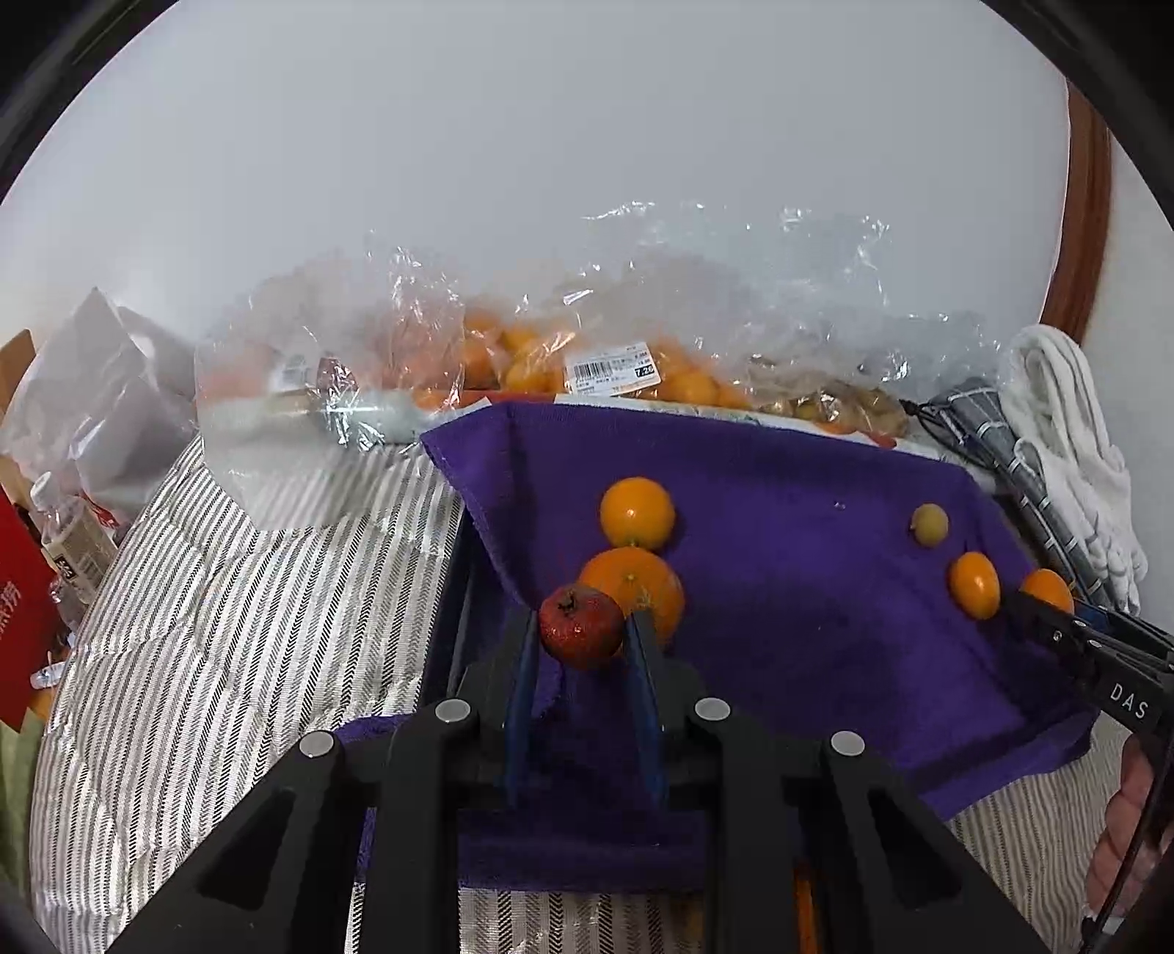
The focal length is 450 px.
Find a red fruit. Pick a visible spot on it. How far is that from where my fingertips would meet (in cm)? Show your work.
Where the fingertips would meet: pixel (579, 626), depth: about 13.1 cm
Red fruit: pixel (580, 621), depth: about 11.1 cm
Forward = object depth - fingertip depth = 11.1 - 13.1 = -2.0 cm
Right of the fingertips: about 0.0 cm
Down from the fingertips: about -0.7 cm
Total distance = sqrt(forward^2 + right^2 + down^2) = sqrt((-2.0)^2 + 0.0^2 + (-0.7)^2) = 2.1 cm
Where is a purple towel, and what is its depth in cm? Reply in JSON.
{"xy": [821, 621], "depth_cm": 17.9}
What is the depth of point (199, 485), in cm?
21.1
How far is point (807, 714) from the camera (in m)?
0.146
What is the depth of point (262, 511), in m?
0.202
